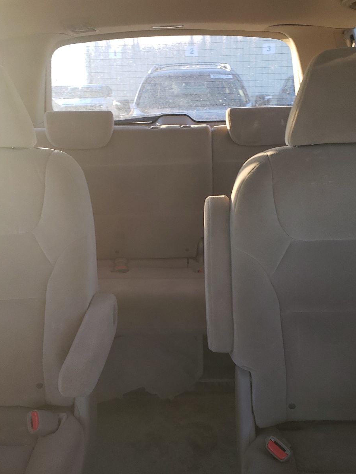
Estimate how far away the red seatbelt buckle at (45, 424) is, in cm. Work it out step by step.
Endpoints: (27, 423), (59, 423)
Physical size ~ 6.6 cm
Size in the image = 59 - 27 = 32 px
Focal length ~ 480 px
Distance from the camera = focal length * physical size / size in the image = 480 * 6.6 / 32 = 99.0 cm
